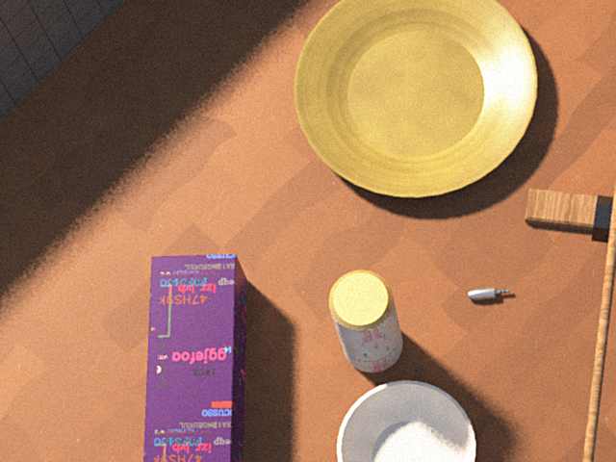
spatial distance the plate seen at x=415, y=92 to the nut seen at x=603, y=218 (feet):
1
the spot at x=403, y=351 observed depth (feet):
5
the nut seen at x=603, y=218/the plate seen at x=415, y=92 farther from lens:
plate
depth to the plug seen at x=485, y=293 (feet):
5
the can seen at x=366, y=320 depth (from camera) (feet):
5
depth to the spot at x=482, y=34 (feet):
6
